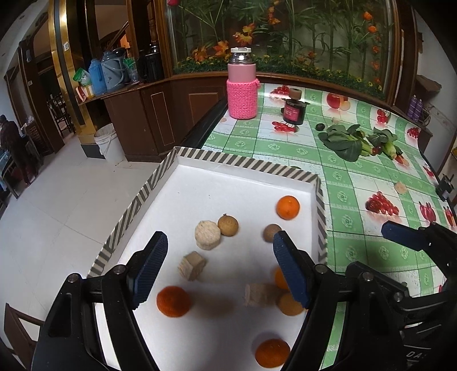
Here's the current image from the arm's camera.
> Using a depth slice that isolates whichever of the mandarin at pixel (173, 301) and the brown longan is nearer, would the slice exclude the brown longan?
yes
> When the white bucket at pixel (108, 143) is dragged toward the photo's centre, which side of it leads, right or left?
right
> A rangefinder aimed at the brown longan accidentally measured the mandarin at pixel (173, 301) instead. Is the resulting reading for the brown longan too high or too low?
too low
